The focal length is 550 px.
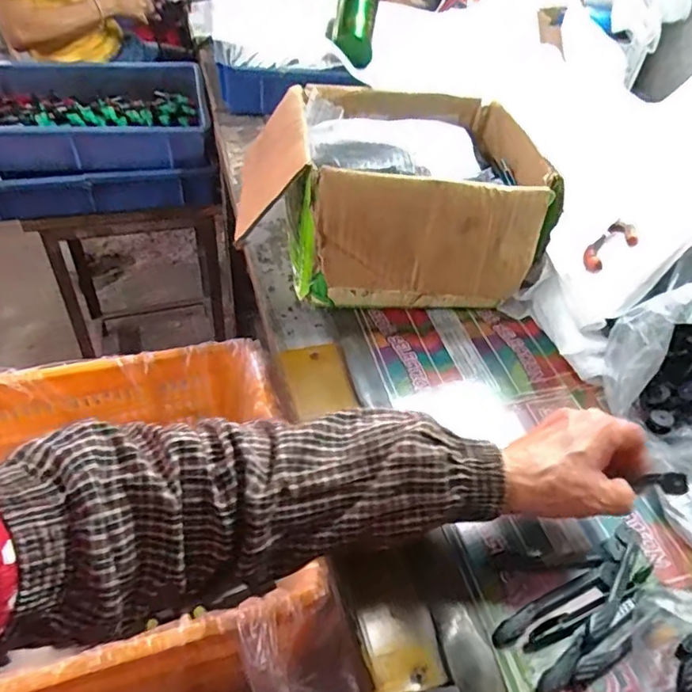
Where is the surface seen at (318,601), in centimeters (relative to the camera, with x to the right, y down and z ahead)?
(-2.4, 22.7, 49.0)

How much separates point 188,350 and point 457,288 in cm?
36.5

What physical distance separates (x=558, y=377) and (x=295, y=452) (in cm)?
30.3

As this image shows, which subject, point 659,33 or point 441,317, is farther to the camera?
point 659,33

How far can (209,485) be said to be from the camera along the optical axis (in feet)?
0.992

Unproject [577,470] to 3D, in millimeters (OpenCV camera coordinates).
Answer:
(138, 74, 328)

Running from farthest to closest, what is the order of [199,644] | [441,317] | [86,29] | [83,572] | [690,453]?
[86,29] → [441,317] → [199,644] → [690,453] → [83,572]

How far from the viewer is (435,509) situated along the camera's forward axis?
0.323 meters

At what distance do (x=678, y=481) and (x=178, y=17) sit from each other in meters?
1.600

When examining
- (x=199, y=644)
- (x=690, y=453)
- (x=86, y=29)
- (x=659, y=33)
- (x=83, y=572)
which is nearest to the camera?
(x=83, y=572)

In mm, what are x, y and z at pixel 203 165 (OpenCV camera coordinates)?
(-255, -324, 988)

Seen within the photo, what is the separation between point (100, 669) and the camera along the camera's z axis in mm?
442

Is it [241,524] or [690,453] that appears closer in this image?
[241,524]

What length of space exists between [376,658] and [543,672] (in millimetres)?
100

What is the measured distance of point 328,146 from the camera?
59.8cm

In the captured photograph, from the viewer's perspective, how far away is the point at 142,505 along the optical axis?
285 mm

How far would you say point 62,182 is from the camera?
0.940 m

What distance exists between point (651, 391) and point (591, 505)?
0.644 feet

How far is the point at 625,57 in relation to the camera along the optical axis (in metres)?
0.757

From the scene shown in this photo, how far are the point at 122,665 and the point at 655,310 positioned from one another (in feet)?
1.725

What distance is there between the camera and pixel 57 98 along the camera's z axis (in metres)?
1.148

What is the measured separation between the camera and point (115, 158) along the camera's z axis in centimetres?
95.0

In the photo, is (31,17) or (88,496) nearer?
(88,496)
